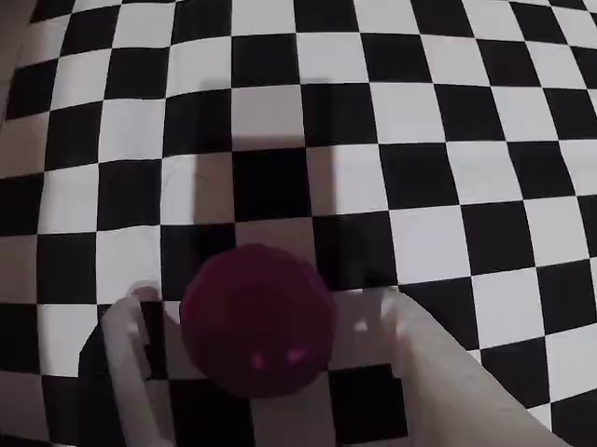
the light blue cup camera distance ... Light blue cup not visible
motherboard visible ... No
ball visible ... Yes
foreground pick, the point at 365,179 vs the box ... Box not visible
